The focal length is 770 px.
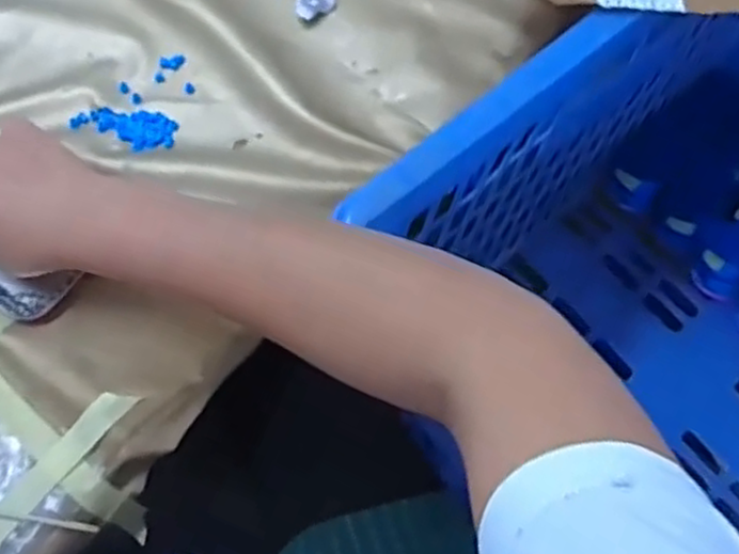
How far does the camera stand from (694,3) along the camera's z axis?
1.742ft

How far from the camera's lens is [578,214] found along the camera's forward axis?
91.8 cm

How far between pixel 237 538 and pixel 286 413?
8.8 centimetres

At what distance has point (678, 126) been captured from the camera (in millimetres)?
918

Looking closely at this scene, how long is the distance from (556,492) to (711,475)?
2.260ft

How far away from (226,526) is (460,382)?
0.284m

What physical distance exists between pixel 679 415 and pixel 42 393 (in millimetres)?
686

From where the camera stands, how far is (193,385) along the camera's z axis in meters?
0.468

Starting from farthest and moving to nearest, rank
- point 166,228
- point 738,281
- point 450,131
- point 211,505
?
point 738,281
point 211,505
point 450,131
point 166,228

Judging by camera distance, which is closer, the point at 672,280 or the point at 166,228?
the point at 166,228

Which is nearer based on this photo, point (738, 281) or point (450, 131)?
point (450, 131)

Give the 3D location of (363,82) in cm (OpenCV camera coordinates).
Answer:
(-0.5, -14.2, 55.0)

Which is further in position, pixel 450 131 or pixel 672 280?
pixel 672 280

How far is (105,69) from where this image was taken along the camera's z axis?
1.762 ft

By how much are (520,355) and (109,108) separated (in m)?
0.353

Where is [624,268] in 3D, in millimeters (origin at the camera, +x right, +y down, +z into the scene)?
(291, -13, 919)

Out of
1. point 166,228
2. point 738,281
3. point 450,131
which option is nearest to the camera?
point 166,228

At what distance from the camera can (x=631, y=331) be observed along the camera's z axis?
2.977 feet

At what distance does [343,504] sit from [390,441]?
5.2cm

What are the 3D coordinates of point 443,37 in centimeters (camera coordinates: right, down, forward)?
(5.5, -18.1, 57.2)

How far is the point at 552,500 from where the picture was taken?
258 millimetres

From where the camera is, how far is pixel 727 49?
0.870 m

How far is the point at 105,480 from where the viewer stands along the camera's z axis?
0.442 m
